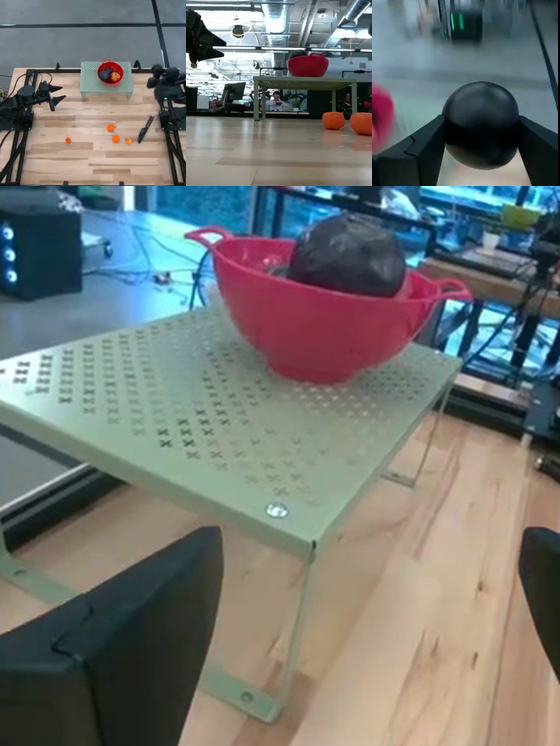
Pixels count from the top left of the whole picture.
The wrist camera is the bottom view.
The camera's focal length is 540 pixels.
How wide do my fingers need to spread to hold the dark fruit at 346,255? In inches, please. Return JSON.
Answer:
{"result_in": 2.6}
